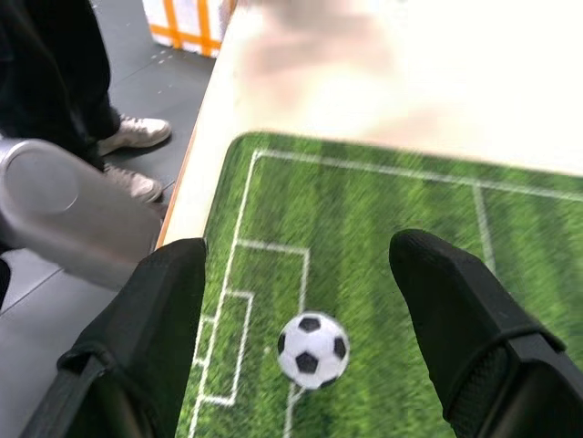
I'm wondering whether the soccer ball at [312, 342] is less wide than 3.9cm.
Yes.
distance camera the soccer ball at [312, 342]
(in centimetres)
11.0cm.
